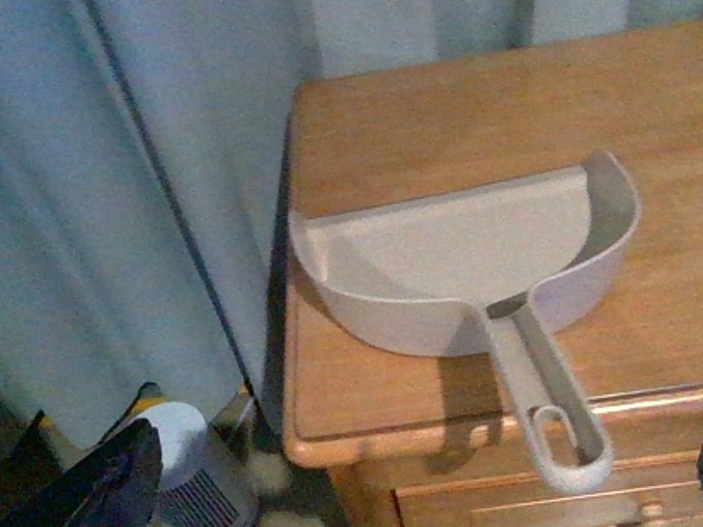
camera range to the small white cylindrical appliance at (200, 485) (cm) = 76.1
depth to point (295, 303) (cm) = 46.8
which farther the wooden drawer cabinet at (644, 517) or point (530, 322) = wooden drawer cabinet at (644, 517)
distance the wooden drawer cabinet at (644, 517) to the small white cylindrical appliance at (200, 485) (cm) = 47.8
